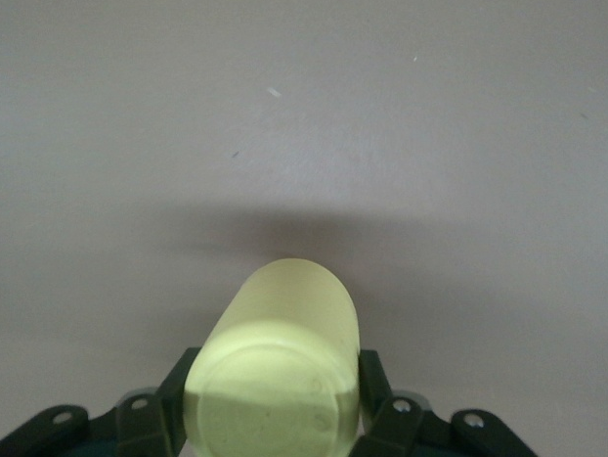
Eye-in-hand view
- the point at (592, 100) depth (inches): 9.5
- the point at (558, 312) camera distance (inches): 10.1
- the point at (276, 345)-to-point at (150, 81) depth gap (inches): 5.4
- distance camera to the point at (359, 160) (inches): 9.8
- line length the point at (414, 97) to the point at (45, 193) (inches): 10.1
